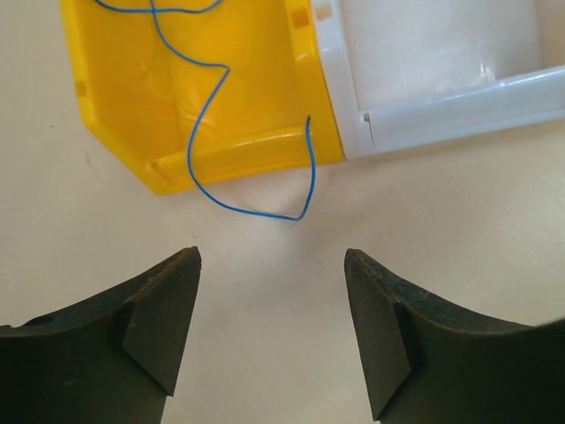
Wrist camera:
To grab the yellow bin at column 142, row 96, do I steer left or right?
Left.
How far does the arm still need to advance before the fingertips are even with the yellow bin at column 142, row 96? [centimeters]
About 10.5 cm.
